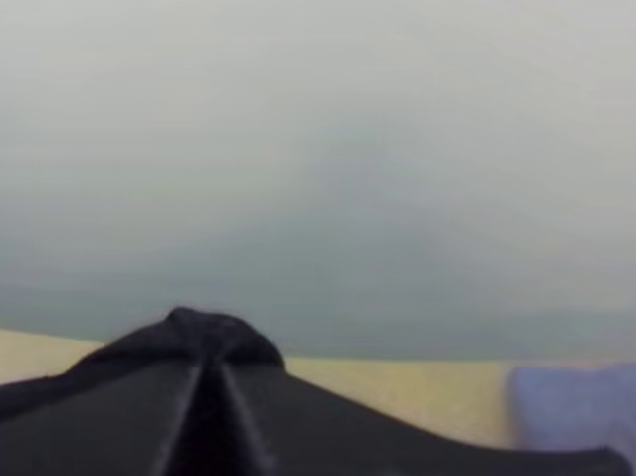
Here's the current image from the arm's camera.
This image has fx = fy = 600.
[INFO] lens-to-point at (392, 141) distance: 0.465 metres.
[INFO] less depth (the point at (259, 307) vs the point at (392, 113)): The point at (392, 113).
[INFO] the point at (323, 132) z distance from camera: 0.462 metres.
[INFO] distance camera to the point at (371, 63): 0.426 metres.
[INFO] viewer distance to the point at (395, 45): 0.418 metres.
